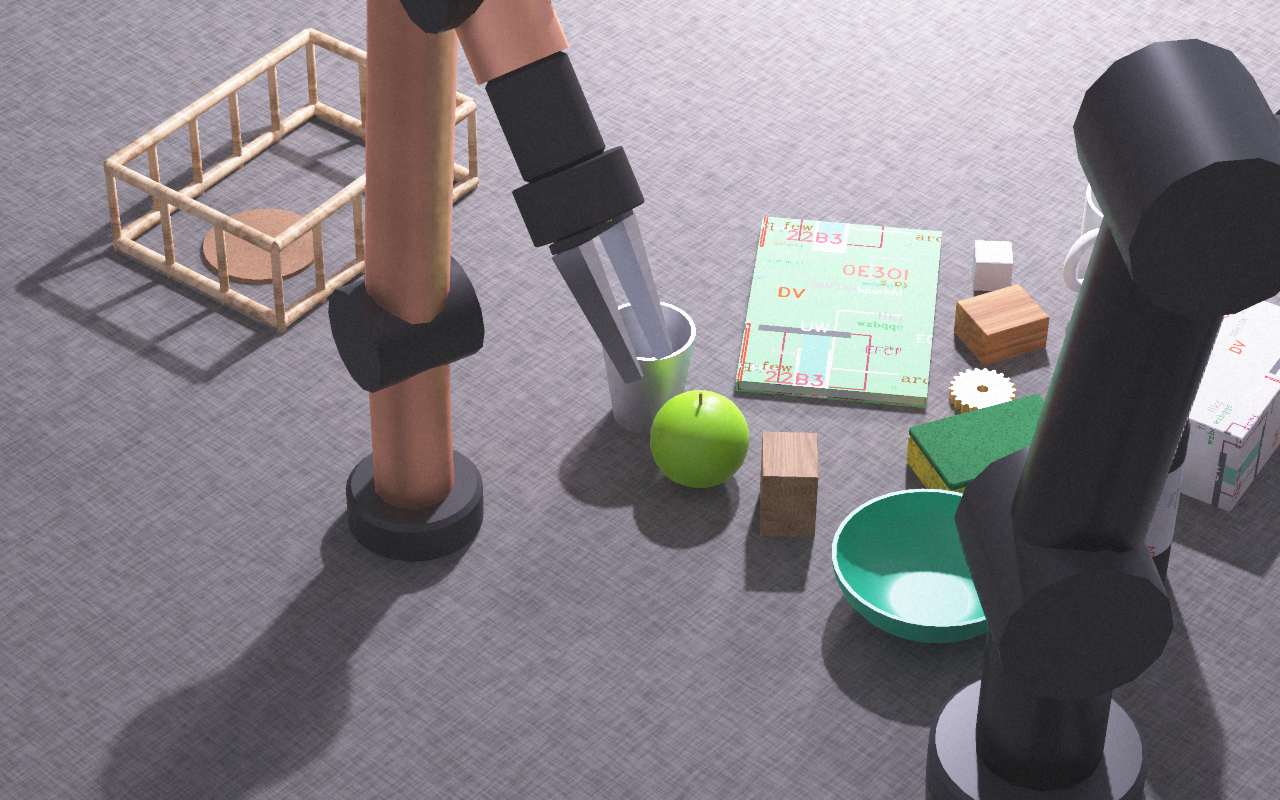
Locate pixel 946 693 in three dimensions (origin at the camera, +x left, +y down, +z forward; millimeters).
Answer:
(-206, 198, 2066)

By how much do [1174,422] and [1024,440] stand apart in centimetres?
44.8

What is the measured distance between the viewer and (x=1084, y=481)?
1791mm

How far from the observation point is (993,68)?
104.33 inches

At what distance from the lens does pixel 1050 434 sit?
1.799m

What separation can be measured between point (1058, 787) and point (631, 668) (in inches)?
12.14

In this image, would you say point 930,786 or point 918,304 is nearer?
point 930,786

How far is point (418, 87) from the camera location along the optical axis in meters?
1.900

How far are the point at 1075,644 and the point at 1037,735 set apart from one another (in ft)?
0.329

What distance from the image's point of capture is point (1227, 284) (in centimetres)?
168.0

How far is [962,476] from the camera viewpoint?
86.11 inches

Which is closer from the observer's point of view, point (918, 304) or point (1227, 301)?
point (1227, 301)

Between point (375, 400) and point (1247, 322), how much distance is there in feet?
2.145

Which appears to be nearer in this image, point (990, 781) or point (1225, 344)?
point (990, 781)

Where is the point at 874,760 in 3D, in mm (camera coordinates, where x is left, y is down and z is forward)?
(-154, 237, 2018)

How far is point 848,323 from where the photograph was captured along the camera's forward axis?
2.358 m

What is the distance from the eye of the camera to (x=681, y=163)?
253.7 centimetres

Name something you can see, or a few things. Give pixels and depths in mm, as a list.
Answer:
- block (1001,324): 2327 mm
- book (841,312): 2368 mm
